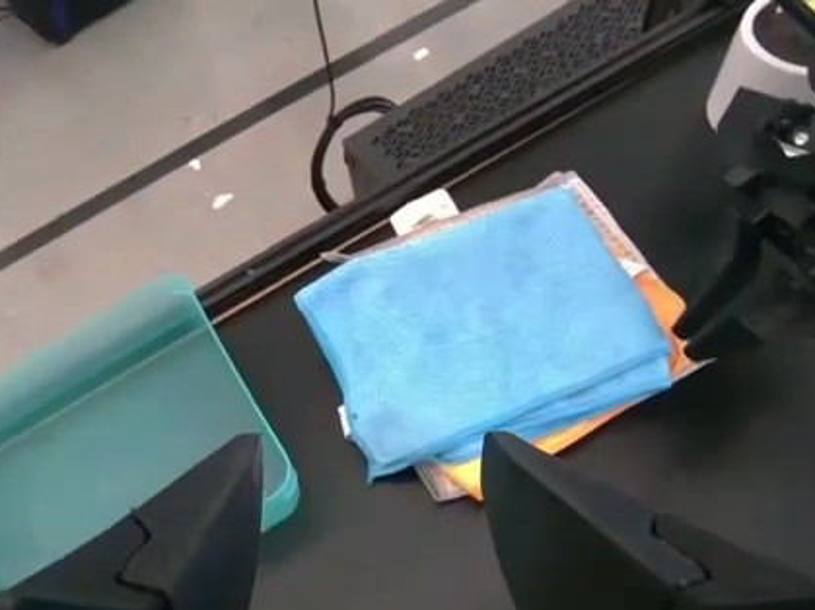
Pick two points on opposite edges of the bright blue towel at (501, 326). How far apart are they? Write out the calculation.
True size ≈ 20.1 cm
Edges: (340, 385), (631, 280)
Apparent size = √((631 - 340)² + (385 - 280)²) = 309 px
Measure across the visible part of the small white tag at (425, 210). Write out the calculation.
True size ≈ 5.0 cm
Edges: (391, 224), (451, 200)
Apparent size = √((451 - 391)² + (224 - 200)²) = 65 px
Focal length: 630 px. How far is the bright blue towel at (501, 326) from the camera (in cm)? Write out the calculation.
Distance = focal length × true size / apparent size = 630 × 20.1 / 309 = 41.0 cm
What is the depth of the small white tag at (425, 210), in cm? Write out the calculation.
Distance = focal length × true size / apparent size = 630 × 5.0 / 65 = 48.5 cm
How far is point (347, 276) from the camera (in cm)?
43.3
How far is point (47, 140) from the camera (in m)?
1.991
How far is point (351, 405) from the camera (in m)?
0.412
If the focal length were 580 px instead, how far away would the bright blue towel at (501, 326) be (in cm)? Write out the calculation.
Distance = focal length × true size / apparent size = 580 × 20.1 / 309 = 37.7 cm
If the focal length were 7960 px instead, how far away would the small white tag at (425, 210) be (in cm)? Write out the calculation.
Distance = focal length × true size / apparent size = 7960 × 5.0 / 65 = 612.3 cm
